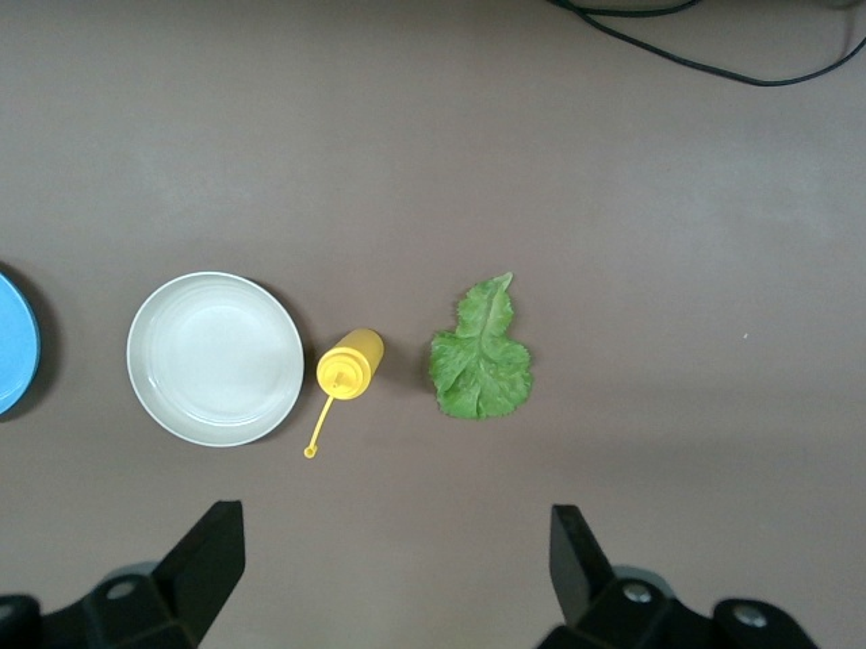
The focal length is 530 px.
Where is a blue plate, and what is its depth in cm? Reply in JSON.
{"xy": [19, 330], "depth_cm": 58.4}
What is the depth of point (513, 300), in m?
0.593
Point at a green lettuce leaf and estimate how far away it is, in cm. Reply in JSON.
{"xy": [479, 368], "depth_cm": 58.5}
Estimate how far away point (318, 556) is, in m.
0.636
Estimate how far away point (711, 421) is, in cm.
60.8
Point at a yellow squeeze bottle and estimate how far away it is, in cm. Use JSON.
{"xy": [347, 368], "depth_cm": 44.9}
